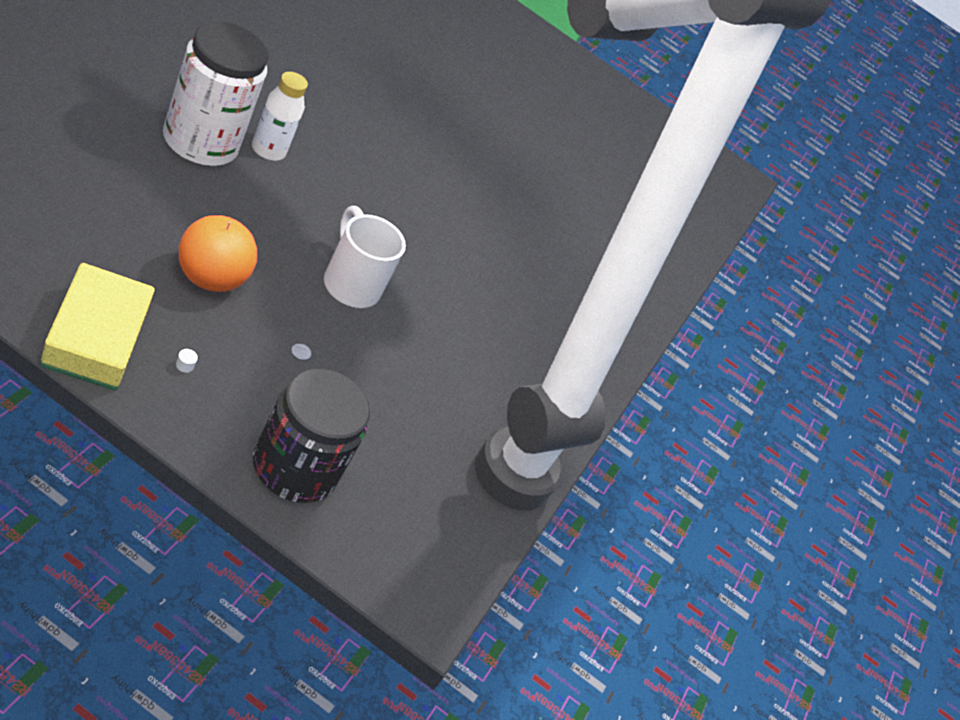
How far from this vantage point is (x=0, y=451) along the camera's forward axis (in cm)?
214.6

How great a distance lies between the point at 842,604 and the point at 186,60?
1.95m

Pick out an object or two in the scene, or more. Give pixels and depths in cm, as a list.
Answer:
- mug (358,268): 135.0 cm

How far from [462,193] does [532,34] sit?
446mm

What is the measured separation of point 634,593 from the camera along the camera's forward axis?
2.51 m

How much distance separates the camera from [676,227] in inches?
42.92

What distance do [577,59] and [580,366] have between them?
0.89 m

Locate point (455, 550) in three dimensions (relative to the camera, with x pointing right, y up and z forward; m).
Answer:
(-0.024, -0.185, 1.230)

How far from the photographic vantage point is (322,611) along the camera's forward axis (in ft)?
7.21

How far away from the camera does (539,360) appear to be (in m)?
1.46

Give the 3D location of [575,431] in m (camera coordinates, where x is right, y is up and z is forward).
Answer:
(0.093, -0.069, 1.225)

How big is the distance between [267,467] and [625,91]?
1.01m

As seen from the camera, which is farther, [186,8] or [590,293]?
[186,8]

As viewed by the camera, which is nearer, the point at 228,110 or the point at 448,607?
the point at 448,607

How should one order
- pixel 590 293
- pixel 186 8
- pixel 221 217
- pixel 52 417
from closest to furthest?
1. pixel 590 293
2. pixel 221 217
3. pixel 186 8
4. pixel 52 417

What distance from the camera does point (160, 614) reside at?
2.07 metres

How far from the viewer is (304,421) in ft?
3.67

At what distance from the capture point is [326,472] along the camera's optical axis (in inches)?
45.51
